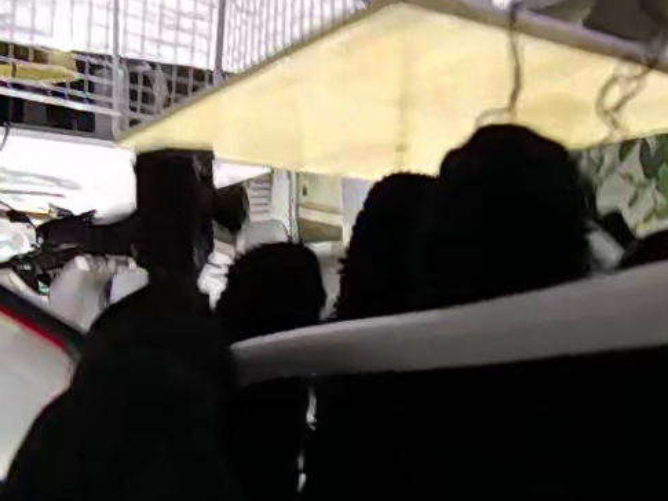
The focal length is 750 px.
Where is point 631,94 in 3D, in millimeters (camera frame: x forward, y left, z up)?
(392, -152, 79)

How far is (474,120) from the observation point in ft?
1.474

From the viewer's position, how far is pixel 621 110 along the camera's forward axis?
424 mm

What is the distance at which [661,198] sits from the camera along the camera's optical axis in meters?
0.806

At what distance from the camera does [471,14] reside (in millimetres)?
294

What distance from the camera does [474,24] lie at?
0.298 meters

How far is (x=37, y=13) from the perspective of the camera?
819mm

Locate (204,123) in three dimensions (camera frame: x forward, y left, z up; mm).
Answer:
(470, 79, 76)

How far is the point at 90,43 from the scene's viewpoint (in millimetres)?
903

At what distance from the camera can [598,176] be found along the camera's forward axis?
2.952 ft

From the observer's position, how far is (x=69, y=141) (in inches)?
64.03
